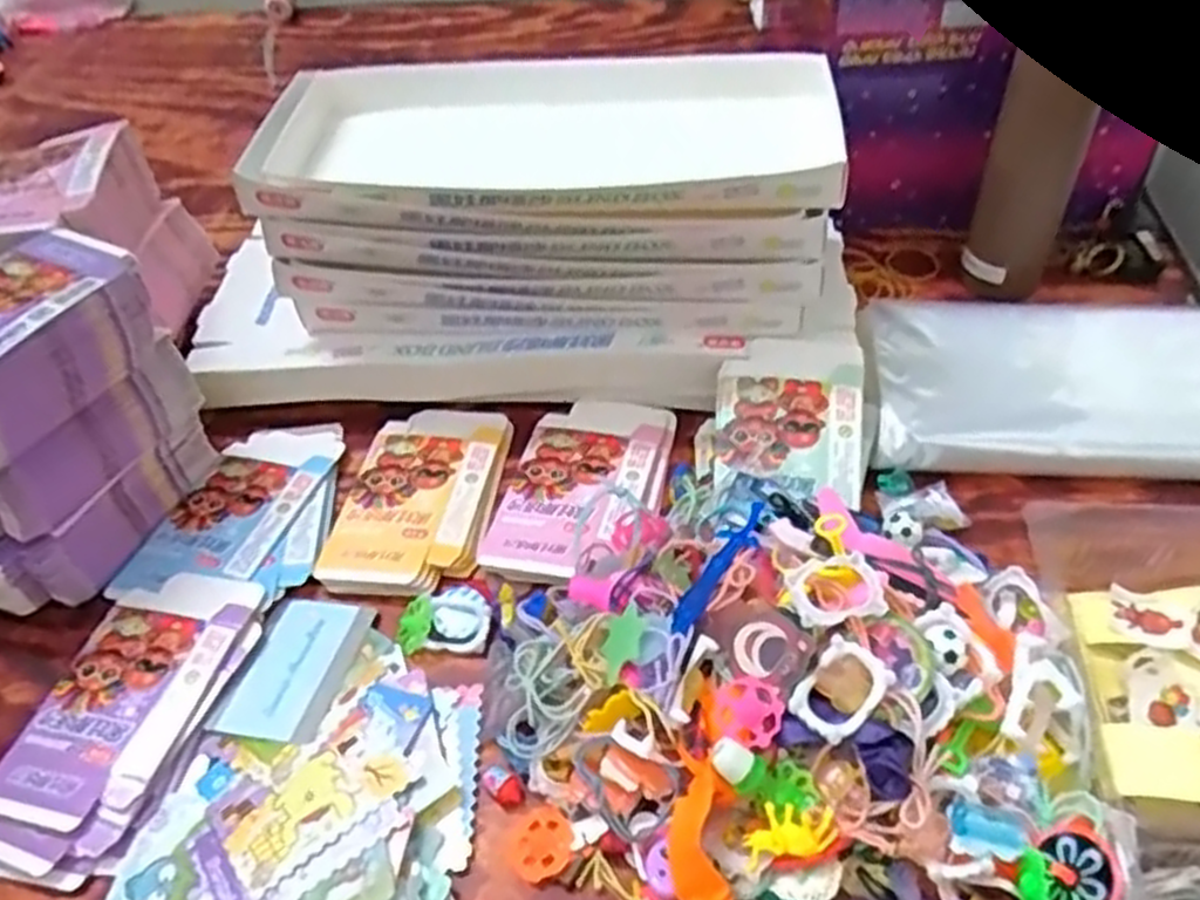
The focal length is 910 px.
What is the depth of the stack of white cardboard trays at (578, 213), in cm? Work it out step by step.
Edge pixels: (237, 202), (845, 194)
Real span ≈ 40.1 cm
Span in pixels = √((845 − 237)² + (202 − 194)²) = 608 px
Depth = focal length × real span ÷ span in pixels = 910 × 40.1 ÷ 608 = 60.0 cm
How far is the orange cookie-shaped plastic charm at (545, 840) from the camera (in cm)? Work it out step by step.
Edge pixels: (540, 806), (540, 883)
Real span ≈ 3.6 cm
Span in pixels = 883 − 806 = 77 px
Depth = focal length × real span ÷ span in pixels = 910 × 3.6 ÷ 77 = 42.5 cm
